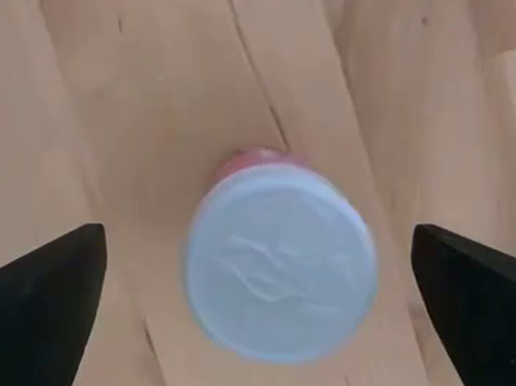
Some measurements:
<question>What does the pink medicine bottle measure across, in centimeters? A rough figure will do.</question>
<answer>4</answer>
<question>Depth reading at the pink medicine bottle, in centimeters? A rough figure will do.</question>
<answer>9</answer>
